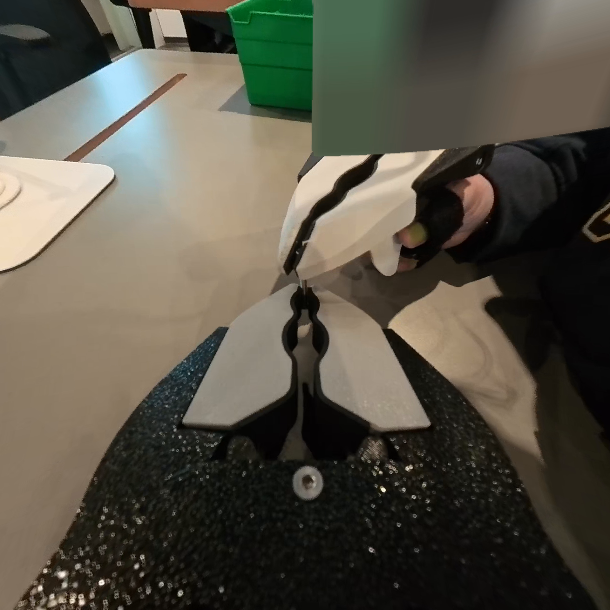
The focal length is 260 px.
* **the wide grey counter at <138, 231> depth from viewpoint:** 0.242 metres
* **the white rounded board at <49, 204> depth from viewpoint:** 0.257 metres
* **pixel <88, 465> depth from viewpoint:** 0.136 metres
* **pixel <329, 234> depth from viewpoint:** 0.102 metres
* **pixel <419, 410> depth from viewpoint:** 0.068 metres
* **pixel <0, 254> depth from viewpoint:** 0.218 metres
